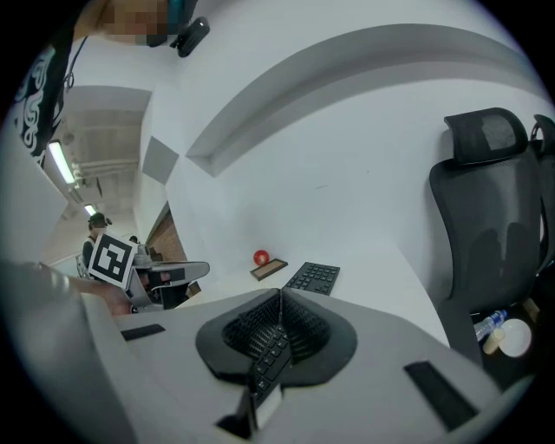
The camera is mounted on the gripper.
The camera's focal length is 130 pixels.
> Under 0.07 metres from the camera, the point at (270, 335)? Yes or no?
No
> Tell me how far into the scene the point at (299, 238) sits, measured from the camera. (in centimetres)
59.7
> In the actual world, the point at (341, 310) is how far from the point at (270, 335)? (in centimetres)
6.3
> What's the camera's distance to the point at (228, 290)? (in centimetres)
52.9
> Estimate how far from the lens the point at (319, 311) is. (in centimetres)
6.8
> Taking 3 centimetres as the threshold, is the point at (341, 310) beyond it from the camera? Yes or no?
Yes
